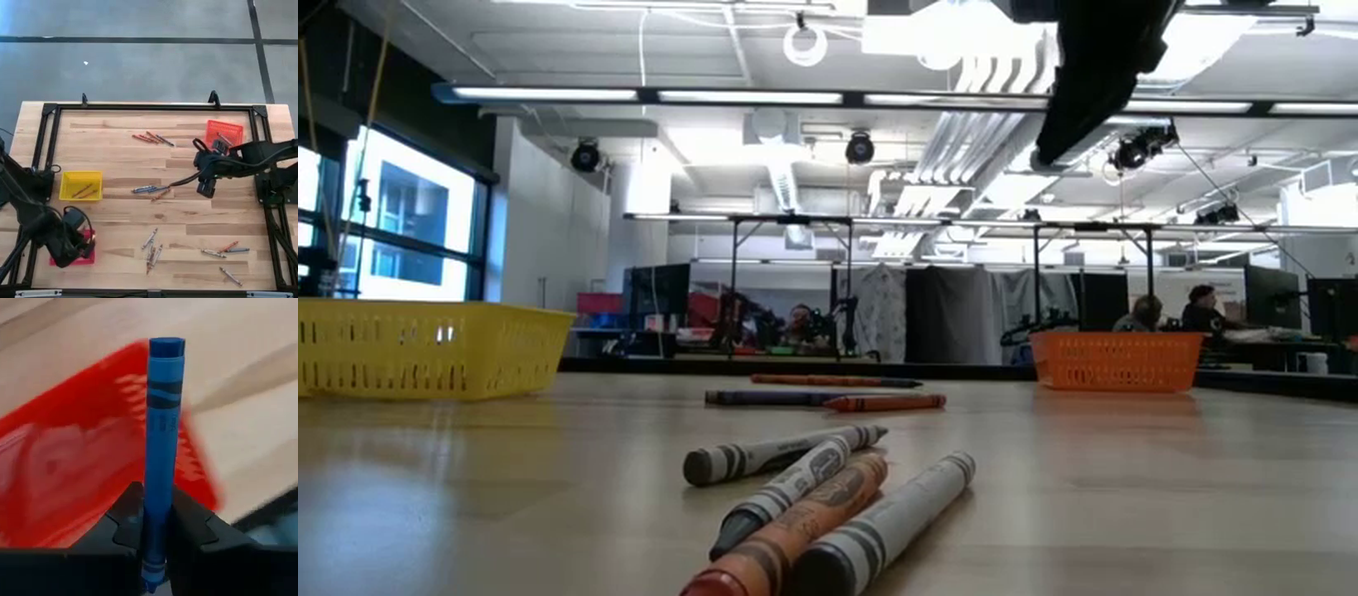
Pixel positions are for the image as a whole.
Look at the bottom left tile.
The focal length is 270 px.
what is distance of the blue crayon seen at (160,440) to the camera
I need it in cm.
About 7.0 cm from the camera.
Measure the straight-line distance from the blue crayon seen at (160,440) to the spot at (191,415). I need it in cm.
~14.9 cm
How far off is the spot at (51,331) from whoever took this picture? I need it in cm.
I'd say 16.0 cm.
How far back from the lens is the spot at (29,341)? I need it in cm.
Estimated at 15.8 cm.
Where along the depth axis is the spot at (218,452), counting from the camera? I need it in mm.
Somewhere near 235 mm.
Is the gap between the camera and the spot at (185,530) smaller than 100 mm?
yes
